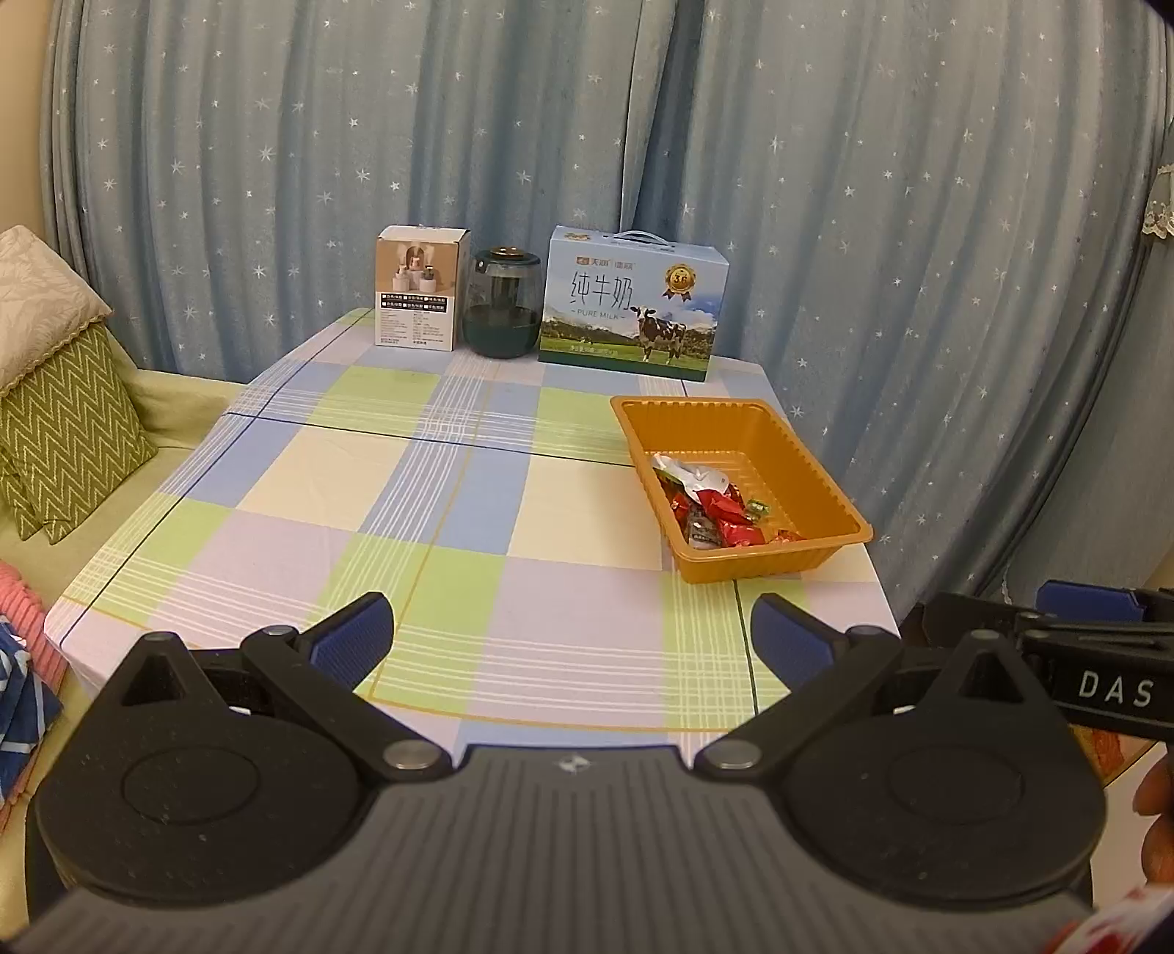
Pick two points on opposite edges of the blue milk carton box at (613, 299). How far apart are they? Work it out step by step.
True size: about 27.5 cm
Opposite edges: (545, 291), (719, 313)
Size in the image = sqrt((719 - 545)^2 + (313 - 291)^2) = 175 px
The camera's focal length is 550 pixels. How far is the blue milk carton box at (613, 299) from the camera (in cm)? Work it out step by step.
Distance = focal length * true size / size in the image = 550 * 27.5 / 175 = 86.4 cm
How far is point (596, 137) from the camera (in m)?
0.814
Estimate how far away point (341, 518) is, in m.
0.517
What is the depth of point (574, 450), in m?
0.672
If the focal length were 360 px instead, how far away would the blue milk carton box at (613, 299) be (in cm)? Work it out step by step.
Distance = focal length * true size / size in the image = 360 * 27.5 / 175 = 56.6 cm
